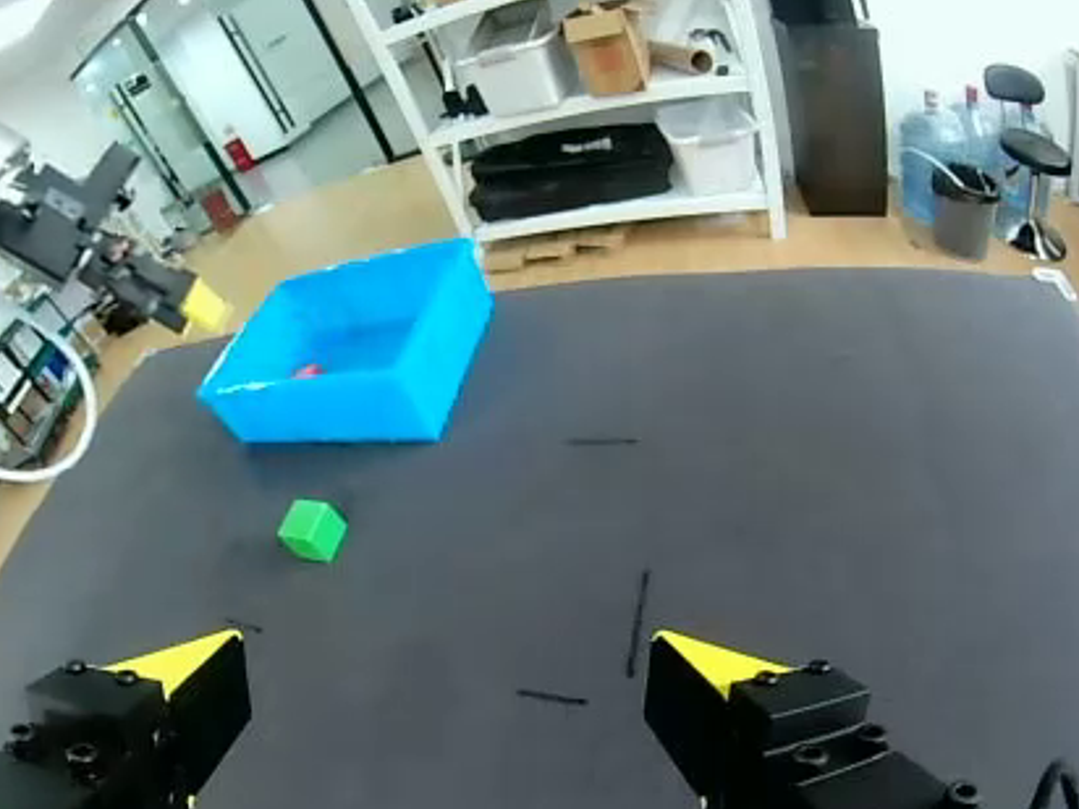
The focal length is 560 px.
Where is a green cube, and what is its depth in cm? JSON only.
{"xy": [312, 530], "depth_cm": 35.4}
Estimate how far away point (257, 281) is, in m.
2.825
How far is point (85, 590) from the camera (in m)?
0.452
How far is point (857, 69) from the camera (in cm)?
104.5
